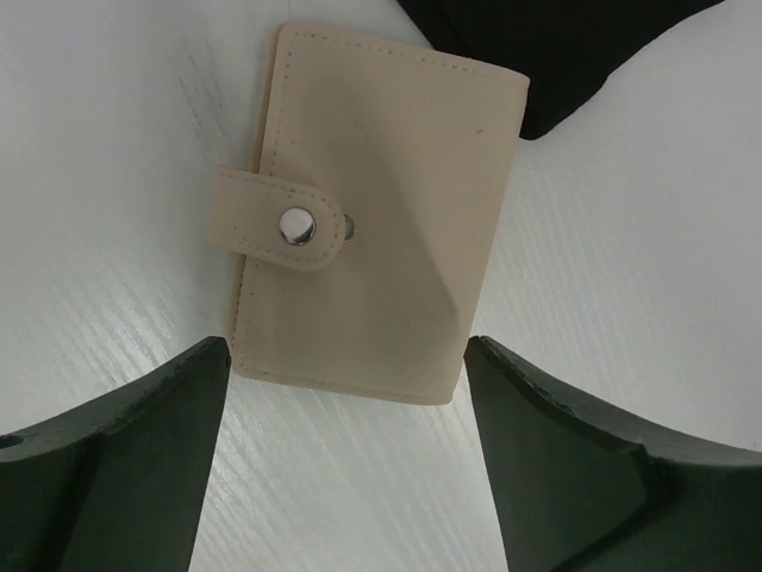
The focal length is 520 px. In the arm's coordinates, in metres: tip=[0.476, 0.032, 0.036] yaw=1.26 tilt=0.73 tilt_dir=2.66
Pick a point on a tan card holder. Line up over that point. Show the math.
Tan card holder: pixel (393, 116)
Spot straight below the gripper: (340, 336)
Gap right in the image ≈ 0.015 m
Gap up in the image ≈ 0.065 m
Image right, in the arm's axes = (cos(yaw), sin(yaw)) = (cos(1.26), sin(1.26)) = (0.306, 0.952)
Image up, in the arm's axes = (-sin(yaw), cos(yaw)) = (-0.952, 0.306)
Move = gap right × image right + gap up × image up = 0.015 × (0.306, 0.952) + 0.065 × (-0.952, 0.306) = (-0.057, 0.034) m
New position = tip + move = (0.476, 0.032) + (-0.057, 0.034) = (0.419, 0.066) m
Length of the move = √((-0.057)² + 0.034²) = 0.066 m
Lined up to begin with (within 0.02 m)? 0.066 ≥ 0.02, so no
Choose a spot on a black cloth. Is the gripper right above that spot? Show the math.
Black cloth: pixel (562, 41)
Spot straight below the gripper: (340, 336)
Gap right in the image ≈ 0.068 m
Gap up in the image ≈ 0.089 m
Image right, in the arm's axes = (cos(yaw), sin(yaw)) = (cos(1.26), sin(1.26)) = (0.306, 0.952)
Image up, in the arm's axes = (-sin(yaw), cos(yaw)) = (-0.952, 0.306)
Move = gap right × image right + gap up × image up = 0.068 × (0.306, 0.952) + 0.089 × (-0.952, 0.306) = (-0.064, 0.092) m
New position = tip + move = (0.476, 0.032) + (-0.064, 0.092) = (0.412, 0.124) m
Length of the move = √((-0.064)² + 0.092²) = 0.112 m
Lined up (within 0.02 m)? 0.112 ≥ 0.02, so no
